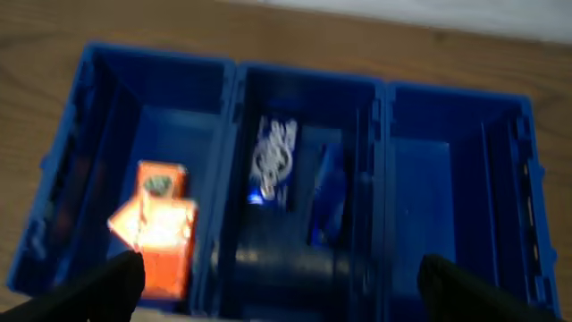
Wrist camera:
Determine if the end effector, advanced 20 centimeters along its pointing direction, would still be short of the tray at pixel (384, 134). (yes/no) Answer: no
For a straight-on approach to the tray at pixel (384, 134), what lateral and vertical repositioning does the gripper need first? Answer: Jog 6.2 centimeters right and 0.2 centimeters up.
